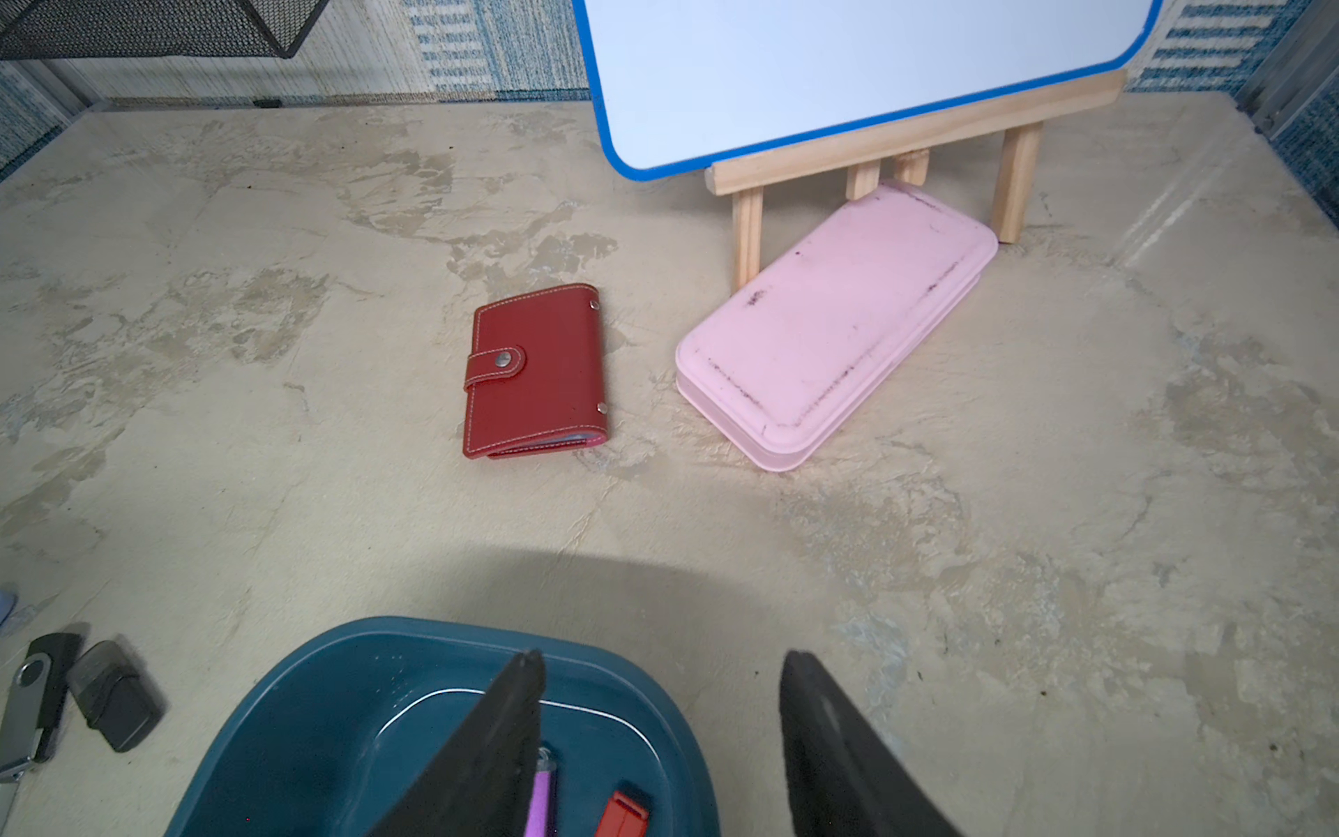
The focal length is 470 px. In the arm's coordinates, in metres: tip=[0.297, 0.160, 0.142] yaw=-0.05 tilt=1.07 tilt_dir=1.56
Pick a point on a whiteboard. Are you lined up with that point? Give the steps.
Whiteboard: at (718, 79)
Going straight down, the gripper lands at: (679, 710)
Gap right in the picture ≈ 0.026 m
Gap up in the picture ≈ 0.246 m
Picture right, in the arm's axes = (cos(yaw), sin(yaw)) = (cos(-0.05), sin(-0.05)) = (0.999, -0.050)
Picture up, in the arm's axes = (-sin(yaw), cos(yaw)) = (0.050, 0.999)
Move = gap right × picture right + gap up × picture up = 0.026 × (0.999, -0.050) + 0.246 × (0.050, 0.999) = (0.038, 0.244) m
New position = tip + move = (0.297, 0.160) + (0.038, 0.244) = (0.335, 0.404) m
Length of the move = √(0.038² + 0.244²) = 0.247 m
Lined up (within 0.02 m)? 0.247 ≥ 0.02, so no
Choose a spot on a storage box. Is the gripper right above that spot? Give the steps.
Storage box: at (792, 353)
Going straight down, the gripper lands at: (679, 710)
Gap right in the picture ≈ 0.061 m
Gap up in the picture ≈ 0.156 m
Picture right, in the arm's axes = (cos(yaw), sin(yaw)) = (cos(-0.05), sin(-0.05)) = (0.999, -0.050)
Picture up, in the arm's axes = (-sin(yaw), cos(yaw)) = (0.050, 0.999)
Move = gap right × picture right + gap up × picture up = 0.061 × (0.999, -0.050) + 0.156 × (0.050, 0.999) = (0.069, 0.153) m
New position = tip + move = (0.297, 0.160) + (0.069, 0.153) = (0.366, 0.313) m
Length of the move = √(0.069² + 0.153²) = 0.168 m
Lined up (within 0.02 m)? 0.168 ≥ 0.02, so no
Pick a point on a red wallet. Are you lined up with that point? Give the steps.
Red wallet: at (537, 408)
Going straight down, the gripper lands at: (679, 710)
Gap right in the picture ≈ -0.080 m
Gap up in the picture ≈ 0.139 m
Picture right, in the arm's axes = (cos(yaw), sin(yaw)) = (cos(-0.05), sin(-0.05)) = (0.999, -0.050)
Picture up, in the arm's axes = (-sin(yaw), cos(yaw)) = (0.050, 0.999)
Move = gap right × picture right + gap up × picture up = -0.080 × (0.999, -0.050) + 0.139 × (0.050, 0.999) = (-0.073, 0.143) m
New position = tip + move = (0.297, 0.160) + (-0.073, 0.143) = (0.224, 0.303) m
Length of the move = √((-0.073)² + 0.143²) = 0.161 m
Lined up (within 0.02 m)? 0.161 ≥ 0.02, so no
